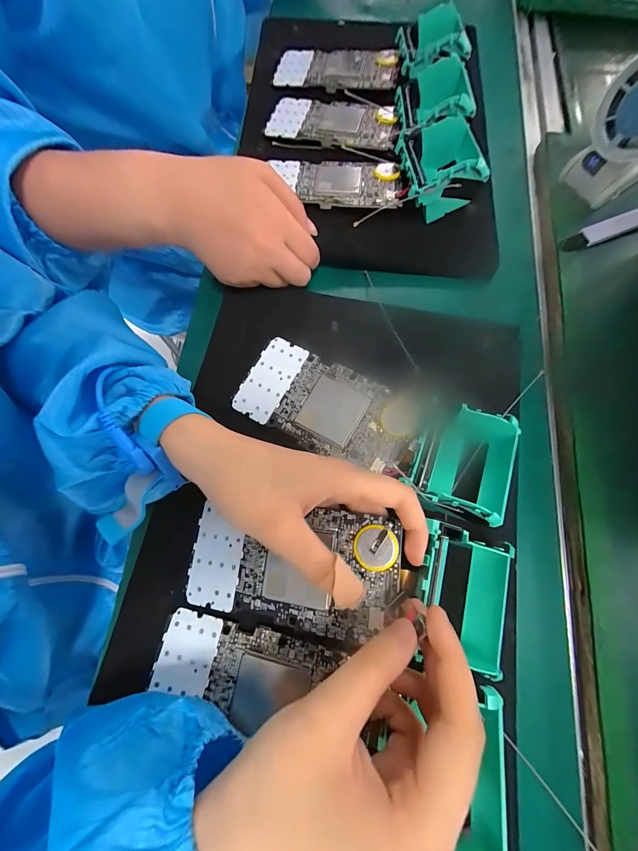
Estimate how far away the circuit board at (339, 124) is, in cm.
32.2
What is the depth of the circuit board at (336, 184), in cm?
29.1
